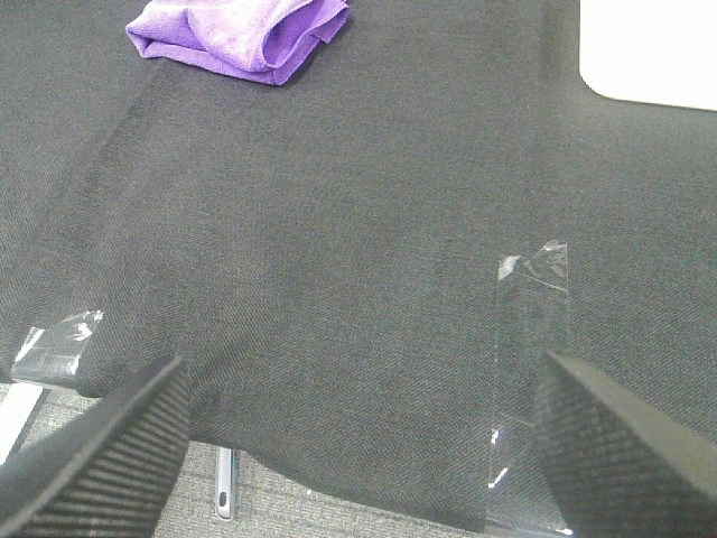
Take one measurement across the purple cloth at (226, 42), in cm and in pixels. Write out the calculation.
Actual size ≈ 16.4 cm
Opposite edges: (133, 42), (317, 42)
Apparent size = 317 - 133 = 184 px
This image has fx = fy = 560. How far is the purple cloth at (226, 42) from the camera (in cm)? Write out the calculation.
Depth = focal length * actual size / apparent size = 560 * 16.4 / 184 = 49.9 cm
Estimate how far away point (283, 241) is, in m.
0.398
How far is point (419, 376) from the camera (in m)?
0.340
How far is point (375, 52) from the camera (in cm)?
50.9
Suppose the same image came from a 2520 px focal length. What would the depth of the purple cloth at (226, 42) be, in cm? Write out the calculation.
Depth = focal length * actual size / apparent size = 2520 * 16.4 / 184 = 224.6 cm
